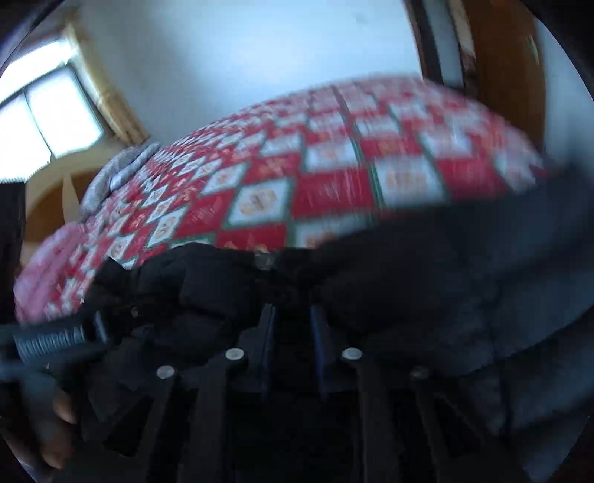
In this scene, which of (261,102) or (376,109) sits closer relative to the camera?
(376,109)

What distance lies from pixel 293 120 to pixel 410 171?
0.38 metres

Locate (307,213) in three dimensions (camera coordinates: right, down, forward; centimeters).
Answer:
(1.6, -4.2, 24.1)

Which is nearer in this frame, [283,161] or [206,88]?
[283,161]

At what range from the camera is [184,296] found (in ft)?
0.47

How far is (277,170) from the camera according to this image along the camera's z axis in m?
0.33

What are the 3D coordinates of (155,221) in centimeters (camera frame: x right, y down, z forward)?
(-26.6, -6.1, 38.7)

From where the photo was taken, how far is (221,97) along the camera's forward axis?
154.3cm

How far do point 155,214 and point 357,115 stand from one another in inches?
18.58

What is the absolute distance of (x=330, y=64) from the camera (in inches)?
51.35

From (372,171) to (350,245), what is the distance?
0.15 metres

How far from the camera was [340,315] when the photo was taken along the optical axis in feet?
0.43

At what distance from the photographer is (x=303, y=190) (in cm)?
27.2

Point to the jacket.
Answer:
[426,282]

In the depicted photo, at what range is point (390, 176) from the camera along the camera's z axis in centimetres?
23.9

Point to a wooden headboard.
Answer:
(48, 200)

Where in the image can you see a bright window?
(48, 119)

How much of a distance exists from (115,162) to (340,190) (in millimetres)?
1406

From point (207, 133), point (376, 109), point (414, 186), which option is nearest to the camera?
point (414, 186)

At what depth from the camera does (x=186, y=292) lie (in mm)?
144
